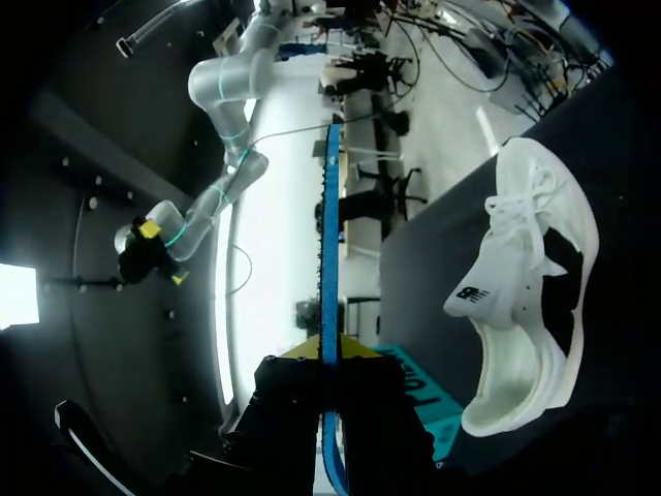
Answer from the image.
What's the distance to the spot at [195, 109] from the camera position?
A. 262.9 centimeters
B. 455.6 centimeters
A
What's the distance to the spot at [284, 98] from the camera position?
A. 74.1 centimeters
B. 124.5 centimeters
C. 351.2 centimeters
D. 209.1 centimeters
C
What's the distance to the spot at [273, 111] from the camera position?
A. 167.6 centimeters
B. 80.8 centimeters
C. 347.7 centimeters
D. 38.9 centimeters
C
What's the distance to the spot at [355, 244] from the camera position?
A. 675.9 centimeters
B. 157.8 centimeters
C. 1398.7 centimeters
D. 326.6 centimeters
D
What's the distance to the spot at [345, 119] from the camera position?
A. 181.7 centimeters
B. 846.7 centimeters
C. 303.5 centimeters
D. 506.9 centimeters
C
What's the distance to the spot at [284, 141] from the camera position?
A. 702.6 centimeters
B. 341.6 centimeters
B
